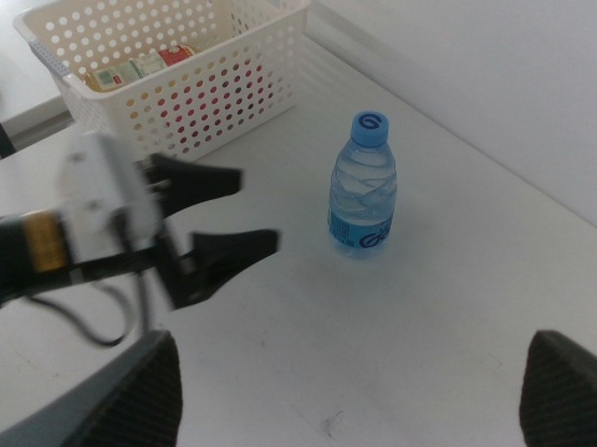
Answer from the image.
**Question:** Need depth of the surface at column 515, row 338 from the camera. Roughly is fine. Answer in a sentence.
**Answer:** The surface at column 515, row 338 is at a depth of 54 cm.

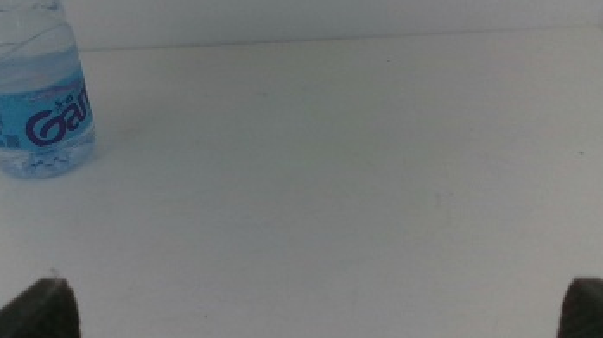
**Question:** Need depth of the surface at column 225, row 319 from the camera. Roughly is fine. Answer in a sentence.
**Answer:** The surface at column 225, row 319 is at a depth of 37 cm.

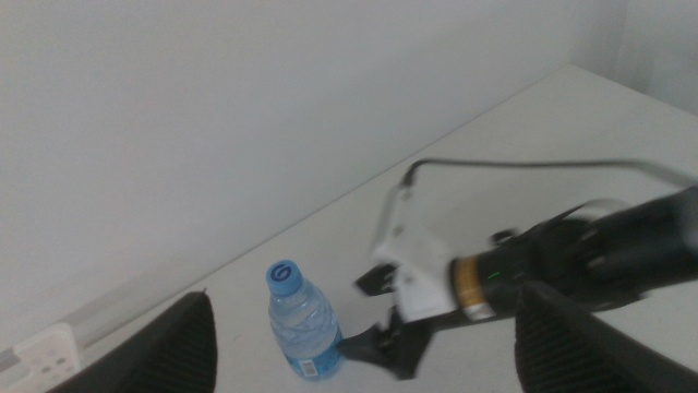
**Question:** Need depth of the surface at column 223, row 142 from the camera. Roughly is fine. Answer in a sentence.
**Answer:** The surface at column 223, row 142 is at a depth of 60 cm.

